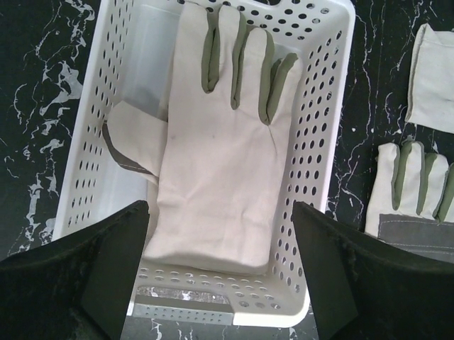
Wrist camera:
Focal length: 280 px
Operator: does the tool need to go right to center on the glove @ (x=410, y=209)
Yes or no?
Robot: Yes
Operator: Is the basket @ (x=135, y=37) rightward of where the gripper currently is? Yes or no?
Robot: No
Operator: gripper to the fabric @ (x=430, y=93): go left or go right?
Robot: Right
